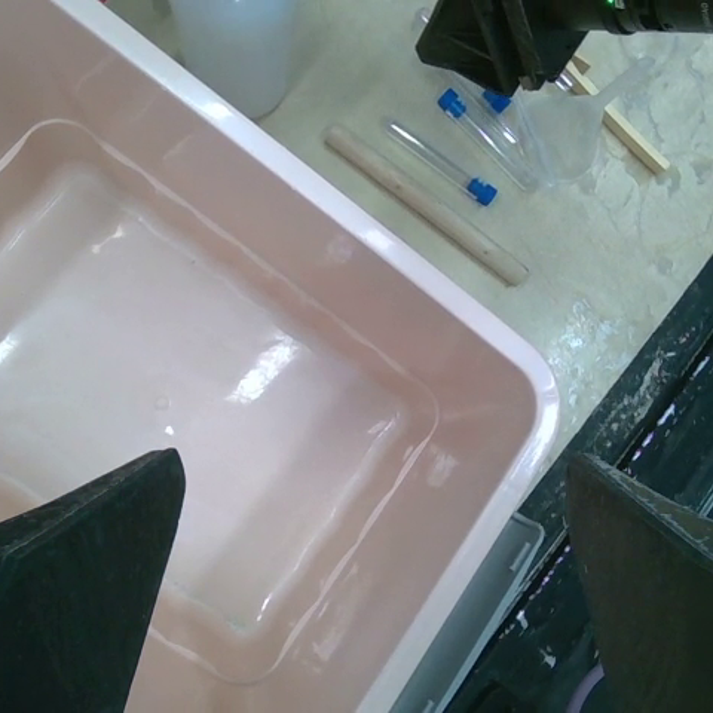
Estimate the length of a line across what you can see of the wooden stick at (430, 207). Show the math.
Actual size ≈ 15.4 cm
Endpoints: (329, 130), (524, 280)
Apparent size = √((524 − 329)² + (280 − 130)²) = 246 px
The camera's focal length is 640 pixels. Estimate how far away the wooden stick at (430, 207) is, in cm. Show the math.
Depth = focal length × actual size ÷ apparent size = 640 × 15.4 ÷ 246 = 40.1 cm
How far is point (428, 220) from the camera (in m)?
0.406
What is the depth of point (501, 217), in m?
0.422
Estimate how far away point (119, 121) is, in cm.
28.7
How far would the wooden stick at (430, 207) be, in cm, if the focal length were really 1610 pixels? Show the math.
Depth = focal length × actual size ÷ apparent size = 1610 × 15.4 ÷ 246 = 100.8 cm
